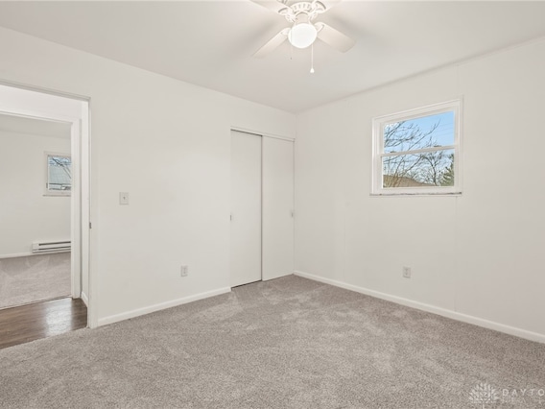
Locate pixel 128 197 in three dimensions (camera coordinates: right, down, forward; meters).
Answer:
(-1.39, -0.07, 2.83)

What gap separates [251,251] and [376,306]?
1.71 meters

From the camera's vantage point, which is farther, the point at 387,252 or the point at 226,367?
the point at 387,252

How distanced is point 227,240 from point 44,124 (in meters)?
4.31

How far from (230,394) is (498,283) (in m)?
2.42

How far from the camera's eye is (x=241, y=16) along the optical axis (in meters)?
2.07

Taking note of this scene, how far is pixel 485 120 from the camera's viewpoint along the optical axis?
8.75ft

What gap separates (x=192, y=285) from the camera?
3320 millimetres

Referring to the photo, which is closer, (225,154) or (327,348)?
(327,348)

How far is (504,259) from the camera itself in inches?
102

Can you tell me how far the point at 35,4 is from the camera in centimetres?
193

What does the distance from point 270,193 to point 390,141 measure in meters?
1.68

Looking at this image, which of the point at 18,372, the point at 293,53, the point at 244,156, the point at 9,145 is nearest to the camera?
the point at 18,372

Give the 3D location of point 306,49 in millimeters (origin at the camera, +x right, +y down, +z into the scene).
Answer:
(288, -1314, 2522)

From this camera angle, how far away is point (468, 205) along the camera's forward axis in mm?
2769

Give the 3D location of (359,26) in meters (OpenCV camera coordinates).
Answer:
(0.64, -1.31, 2.19)

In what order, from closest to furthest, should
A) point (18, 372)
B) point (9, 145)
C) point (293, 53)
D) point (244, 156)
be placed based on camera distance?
point (18, 372)
point (293, 53)
point (244, 156)
point (9, 145)

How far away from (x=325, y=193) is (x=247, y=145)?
4.06 ft

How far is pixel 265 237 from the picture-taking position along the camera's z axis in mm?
4155

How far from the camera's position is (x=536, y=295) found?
2.44 meters

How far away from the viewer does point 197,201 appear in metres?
3.36

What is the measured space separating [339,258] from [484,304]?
1.58 m

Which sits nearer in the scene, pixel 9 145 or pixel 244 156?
pixel 244 156
